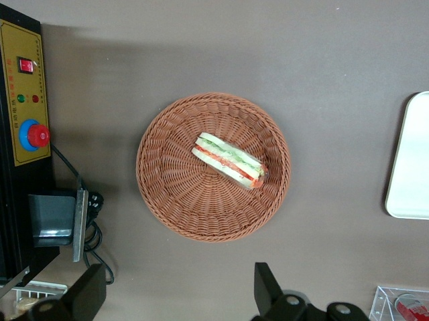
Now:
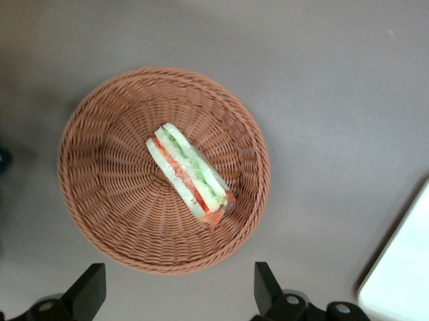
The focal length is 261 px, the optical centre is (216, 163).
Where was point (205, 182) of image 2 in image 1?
[244, 162]
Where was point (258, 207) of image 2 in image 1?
[286, 168]
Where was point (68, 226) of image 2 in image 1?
[155, 231]
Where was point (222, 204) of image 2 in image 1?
[260, 174]
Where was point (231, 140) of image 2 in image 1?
[249, 128]
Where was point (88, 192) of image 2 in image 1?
[163, 200]
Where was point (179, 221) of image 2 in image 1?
[233, 199]
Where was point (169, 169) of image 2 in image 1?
[216, 163]
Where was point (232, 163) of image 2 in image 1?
[256, 144]
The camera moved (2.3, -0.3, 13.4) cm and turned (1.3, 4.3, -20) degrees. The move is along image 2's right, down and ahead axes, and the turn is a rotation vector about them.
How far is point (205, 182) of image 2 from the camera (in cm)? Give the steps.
Match in image 1: (244, 162)
Lens distortion: small
Without the rotation = (244, 162) rotated by (-1.3, -4.3, 20) degrees = (222, 174)
Disparity in x = 222 - 205 = 17 px
Pixels from centre = 222 - 216 = 6 px
Depth = (focal length × move right - pixels from centre × move ahead) / disparity = (261 × 2.3 - 6 × 13.4) / 17 = (600.3 - 80.4) / 17 = 519.9 / 17 = 30.6 cm
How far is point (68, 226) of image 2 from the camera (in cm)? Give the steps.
Match in image 1: (155, 231)
Lens distortion: small
Without the rotation = (155, 231) rotated by (-1.3, -4.3, 20) degrees = (113, 210)
Disparity in x = 113 - 68 = 45 px
Pixels from centre = 113 - 216 = -103 px
Depth = (focal length × move right - pixels from centre × move ahead) / disparity = (261 × 2.3 - (-103) × 13.4) / 45 = (600.3 - (-1380.2)) / 45 = 1980.5 / 45 = 44.0 cm
